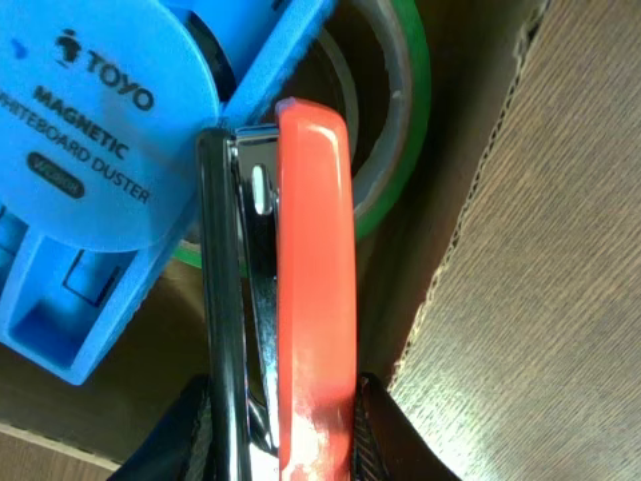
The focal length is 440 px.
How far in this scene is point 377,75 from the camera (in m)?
0.152

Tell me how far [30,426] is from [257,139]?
0.357 feet

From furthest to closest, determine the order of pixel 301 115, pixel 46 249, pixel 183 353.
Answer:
1. pixel 183 353
2. pixel 46 249
3. pixel 301 115

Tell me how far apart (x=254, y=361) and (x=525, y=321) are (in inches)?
6.12

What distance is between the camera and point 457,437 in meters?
0.225

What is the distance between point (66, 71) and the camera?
0.079 m

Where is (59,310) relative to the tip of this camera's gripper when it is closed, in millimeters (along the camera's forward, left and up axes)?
(15, 62, 15)

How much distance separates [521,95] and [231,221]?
14.0 centimetres

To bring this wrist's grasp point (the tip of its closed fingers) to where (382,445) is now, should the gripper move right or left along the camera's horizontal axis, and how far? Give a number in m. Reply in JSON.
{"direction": "right", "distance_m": 0.017}

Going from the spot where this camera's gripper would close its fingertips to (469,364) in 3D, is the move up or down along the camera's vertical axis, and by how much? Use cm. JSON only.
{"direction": "down", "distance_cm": 2.4}

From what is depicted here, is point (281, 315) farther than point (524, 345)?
No

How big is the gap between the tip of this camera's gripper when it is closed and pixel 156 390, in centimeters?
6.4

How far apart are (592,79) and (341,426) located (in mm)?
157

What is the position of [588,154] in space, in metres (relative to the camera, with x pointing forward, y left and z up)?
(0.172, -0.102, 0.033)

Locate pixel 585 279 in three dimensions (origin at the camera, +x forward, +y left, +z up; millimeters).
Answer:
(189, -111, -17)

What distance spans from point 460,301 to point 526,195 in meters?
0.053

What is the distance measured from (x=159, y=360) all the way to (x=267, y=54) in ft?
0.383

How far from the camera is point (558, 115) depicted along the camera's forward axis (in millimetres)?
168

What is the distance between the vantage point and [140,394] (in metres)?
0.134

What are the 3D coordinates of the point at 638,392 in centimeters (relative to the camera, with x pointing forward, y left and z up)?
(20.4, -14.3, -6.8)

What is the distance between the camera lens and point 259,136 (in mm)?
72

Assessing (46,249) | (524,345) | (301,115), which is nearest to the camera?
(301,115)

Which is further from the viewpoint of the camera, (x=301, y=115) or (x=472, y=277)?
(x=472, y=277)

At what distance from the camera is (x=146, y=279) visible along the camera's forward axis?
0.318 ft

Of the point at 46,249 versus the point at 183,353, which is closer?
the point at 46,249

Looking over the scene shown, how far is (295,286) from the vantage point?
0.239ft

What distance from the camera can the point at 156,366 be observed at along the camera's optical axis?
14.7 cm
